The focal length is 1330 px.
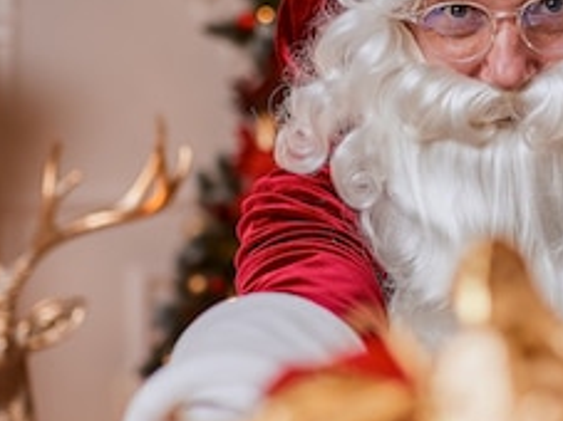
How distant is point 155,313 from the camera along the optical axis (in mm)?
3293

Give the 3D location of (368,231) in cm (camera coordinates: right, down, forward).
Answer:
(8, 2, 127)

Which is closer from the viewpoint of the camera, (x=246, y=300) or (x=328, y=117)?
(x=246, y=300)

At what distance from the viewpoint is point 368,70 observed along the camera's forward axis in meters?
1.27

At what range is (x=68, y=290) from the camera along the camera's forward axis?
3212 millimetres

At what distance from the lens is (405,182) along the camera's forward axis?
1.25m

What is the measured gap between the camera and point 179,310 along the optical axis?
10.5 ft

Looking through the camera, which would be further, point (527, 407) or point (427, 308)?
point (427, 308)

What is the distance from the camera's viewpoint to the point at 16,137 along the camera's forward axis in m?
3.08

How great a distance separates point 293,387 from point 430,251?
56 cm

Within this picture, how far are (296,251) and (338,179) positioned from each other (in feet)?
0.51

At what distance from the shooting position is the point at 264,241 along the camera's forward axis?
1.20 meters

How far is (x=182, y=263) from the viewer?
324 cm

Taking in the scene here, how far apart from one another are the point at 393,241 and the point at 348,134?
0.12 m

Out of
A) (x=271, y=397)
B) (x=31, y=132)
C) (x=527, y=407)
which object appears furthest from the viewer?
(x=31, y=132)

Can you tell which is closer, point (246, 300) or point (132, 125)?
point (246, 300)

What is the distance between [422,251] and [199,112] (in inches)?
88.0

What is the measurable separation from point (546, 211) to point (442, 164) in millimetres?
108

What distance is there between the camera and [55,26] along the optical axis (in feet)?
10.3

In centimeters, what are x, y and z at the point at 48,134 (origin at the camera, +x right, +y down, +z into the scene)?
(-53, -17, 313)

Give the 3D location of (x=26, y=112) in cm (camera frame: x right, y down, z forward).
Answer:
(-57, -22, 310)

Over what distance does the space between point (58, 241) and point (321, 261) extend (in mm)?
1196

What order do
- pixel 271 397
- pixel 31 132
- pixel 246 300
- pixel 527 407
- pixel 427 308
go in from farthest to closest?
pixel 31 132 > pixel 427 308 > pixel 246 300 > pixel 271 397 > pixel 527 407
